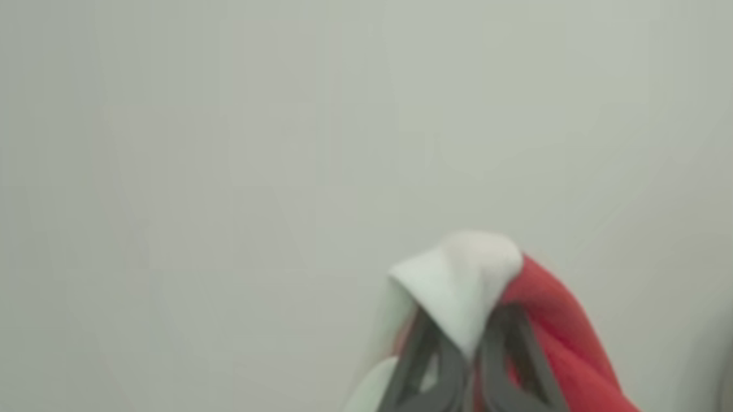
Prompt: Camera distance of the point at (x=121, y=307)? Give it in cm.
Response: around 47.1 cm

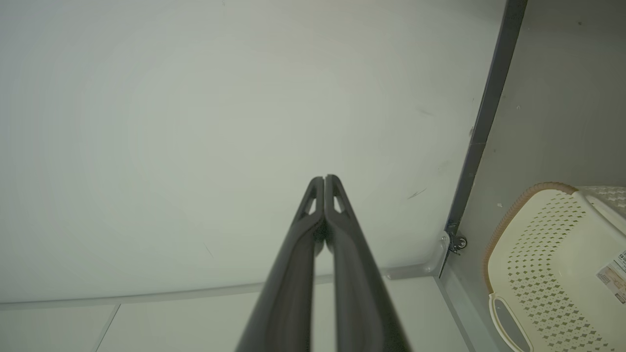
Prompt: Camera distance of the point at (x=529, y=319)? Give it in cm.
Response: around 41.5 cm

